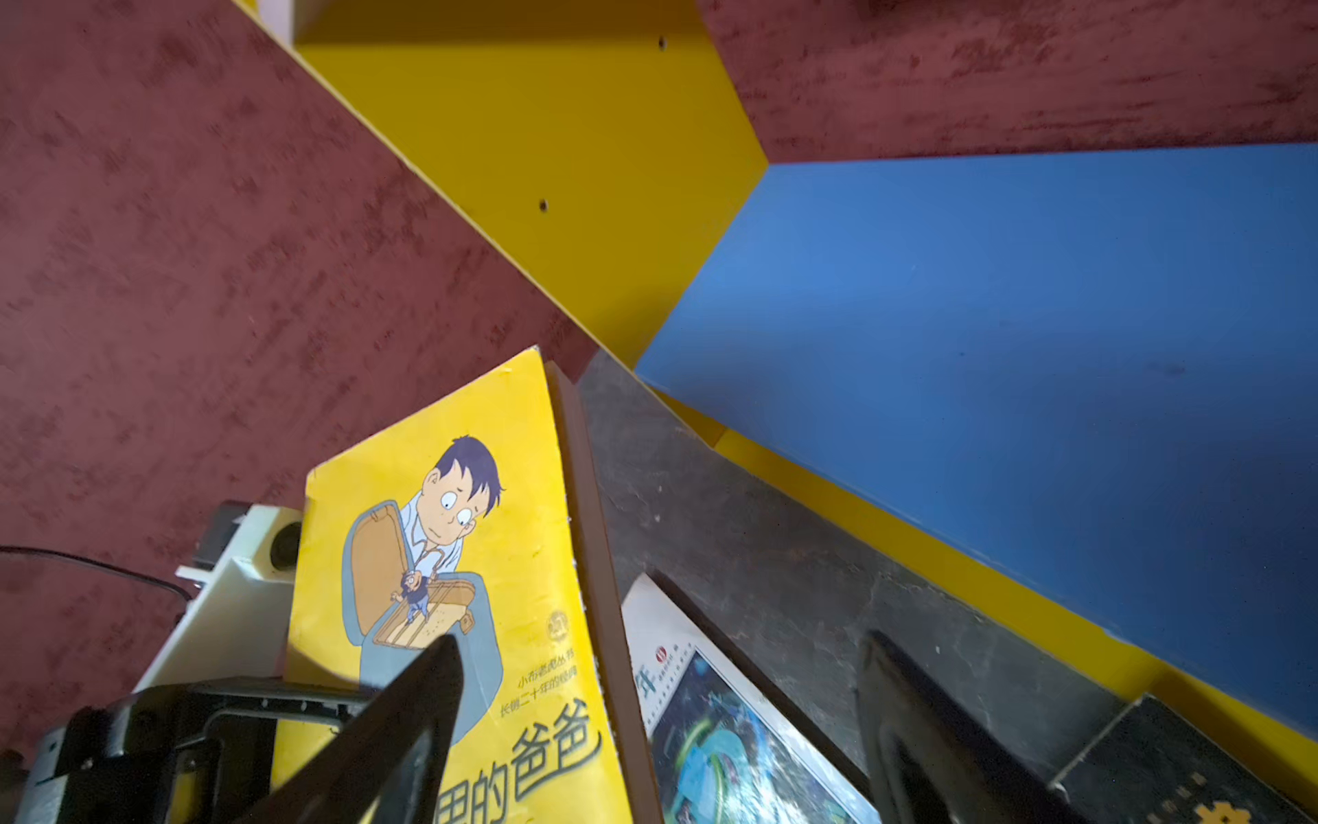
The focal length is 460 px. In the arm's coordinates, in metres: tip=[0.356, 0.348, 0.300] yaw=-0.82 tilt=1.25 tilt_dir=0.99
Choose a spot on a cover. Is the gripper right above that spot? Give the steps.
Cover: pixel (738, 768)
Going straight down, the gripper lands at: (851, 737)
Offset right in the picture ≈ -0.117 m
Offset up in the picture ≈ 0.004 m
Picture right, in the arm's axes = (cos(yaw), sin(yaw)) = (cos(-0.82), sin(-0.82)) = (0.682, -0.731)
Picture up, in the arm's axes = (-sin(yaw), cos(yaw)) = (0.731, 0.682)
Move = offset right × picture right + offset up × picture up = -0.117 × (0.682, -0.731) + 0.004 × (0.731, 0.682) = (-0.077, 0.088) m
New position = tip + move = (0.356, 0.348) + (-0.077, 0.088) = (0.279, 0.436) m
Distance to move = √((-0.077)² + 0.088²) = 0.117 m
Lined up (within 0.02 m)? 0.117 ≥ 0.02, so no
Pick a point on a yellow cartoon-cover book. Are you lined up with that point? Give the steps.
Yellow cartoon-cover book: pixel (436, 533)
Going straight down, the gripper lands at: (851, 737)
Offset right in the picture ≈ -0.115 m
Offset up in the picture ≈ 0.064 m
Picture right, in the arm's axes = (cos(yaw), sin(yaw)) = (cos(-0.82), sin(-0.82)) = (0.682, -0.731)
Picture up, in the arm's axes = (-sin(yaw), cos(yaw)) = (0.731, 0.682)
Move = offset right × picture right + offset up × picture up = -0.115 × (0.682, -0.731) + 0.064 × (0.731, 0.682) = (-0.032, 0.128) m
New position = tip + move = (0.356, 0.348) + (-0.032, 0.128) = (0.324, 0.476) m
Distance to move = √((-0.032)² + 0.128²) = 0.132 m
Lined up (within 0.02 m)? 0.132 ≥ 0.02, so no
